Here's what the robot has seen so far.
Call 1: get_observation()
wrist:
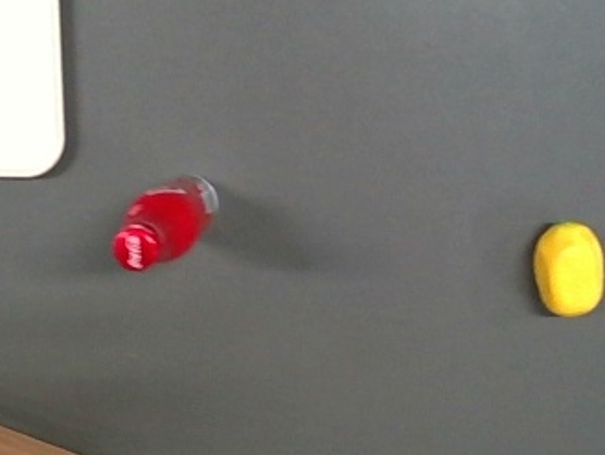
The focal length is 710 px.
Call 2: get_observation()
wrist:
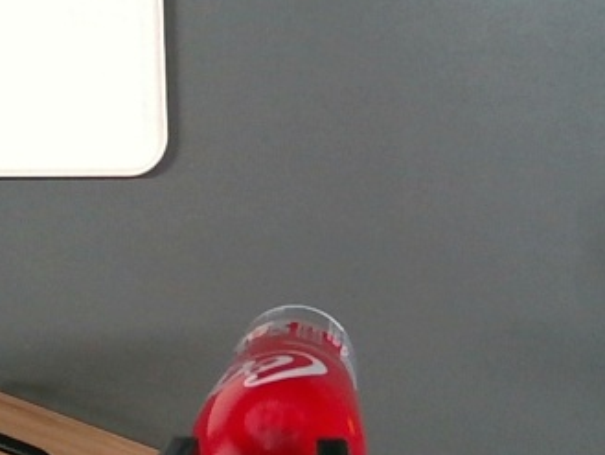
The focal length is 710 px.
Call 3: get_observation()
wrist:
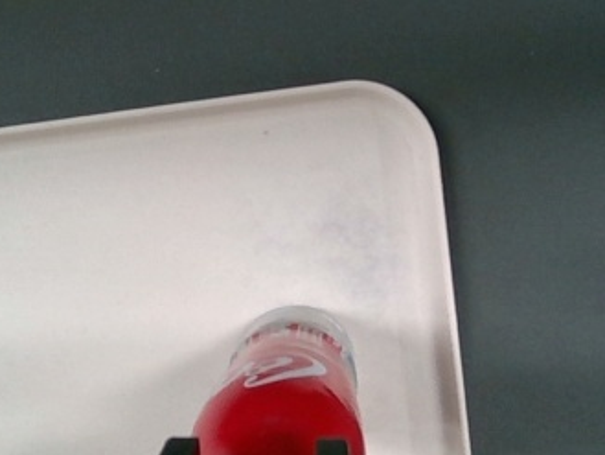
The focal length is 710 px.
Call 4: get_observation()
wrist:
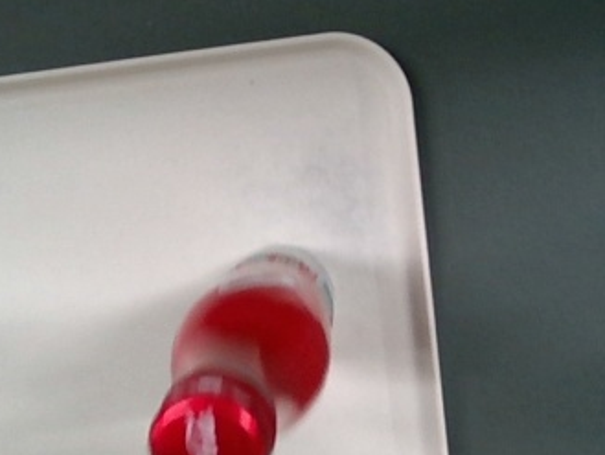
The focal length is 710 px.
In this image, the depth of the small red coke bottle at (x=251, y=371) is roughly 17.4 cm.
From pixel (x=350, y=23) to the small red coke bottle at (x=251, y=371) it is 20.3 cm.
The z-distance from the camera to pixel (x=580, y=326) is 33.4 cm.
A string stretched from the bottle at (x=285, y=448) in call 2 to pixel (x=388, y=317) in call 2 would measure 45.4 cm.
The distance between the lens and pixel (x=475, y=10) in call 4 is 32.5 cm.
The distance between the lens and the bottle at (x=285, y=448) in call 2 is 17.1 cm.
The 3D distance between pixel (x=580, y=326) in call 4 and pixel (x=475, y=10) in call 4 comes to 15.5 cm.
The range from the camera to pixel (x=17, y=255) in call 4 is 34.0 cm.
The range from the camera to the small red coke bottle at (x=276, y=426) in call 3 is 17.6 cm.
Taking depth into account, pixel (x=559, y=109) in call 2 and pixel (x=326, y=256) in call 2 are 22.9 cm apart.
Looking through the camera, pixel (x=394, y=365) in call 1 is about 63.1 cm away.
